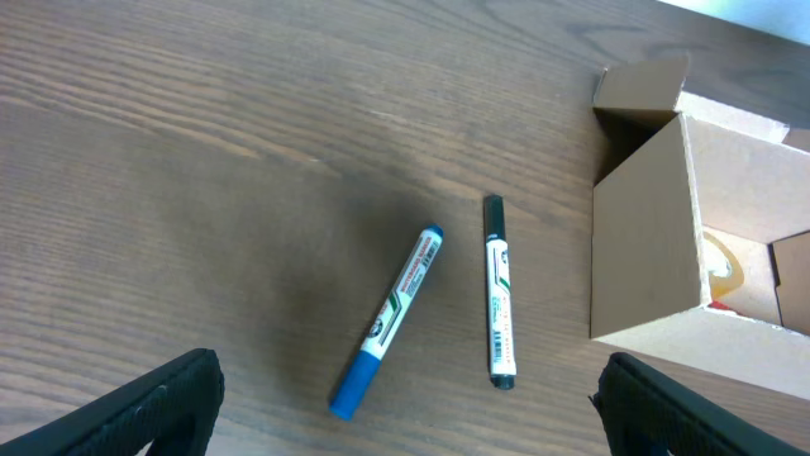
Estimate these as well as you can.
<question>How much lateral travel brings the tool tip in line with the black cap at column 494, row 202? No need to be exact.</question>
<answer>Right: 7 centimetres</answer>
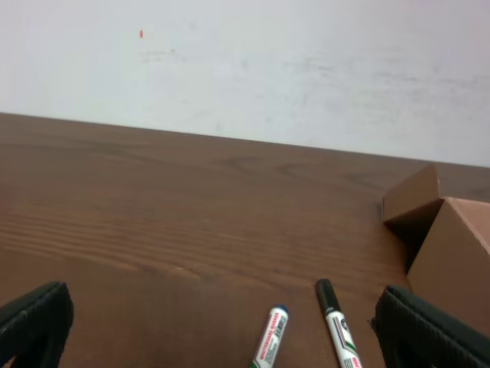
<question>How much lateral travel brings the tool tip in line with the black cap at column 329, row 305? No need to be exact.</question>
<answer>Right: 10 centimetres</answer>
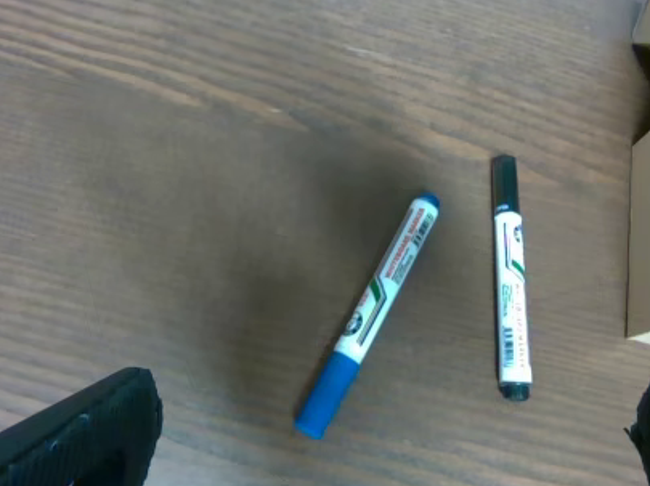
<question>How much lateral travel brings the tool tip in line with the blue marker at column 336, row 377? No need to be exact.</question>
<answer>Left: 3 centimetres</answer>
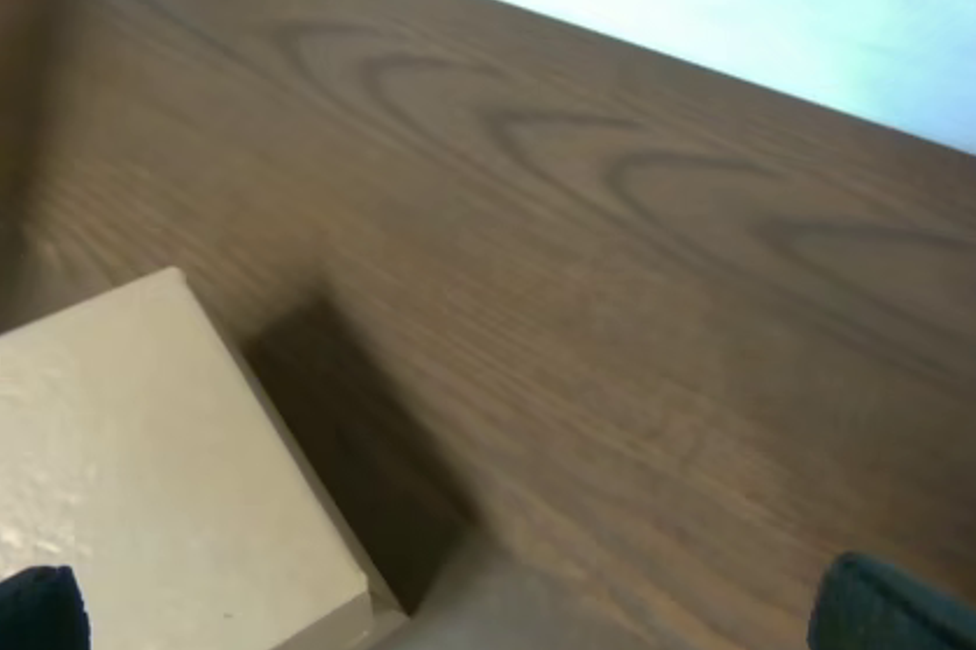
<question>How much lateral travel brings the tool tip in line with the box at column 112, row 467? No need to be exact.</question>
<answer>Left: 14 centimetres</answer>
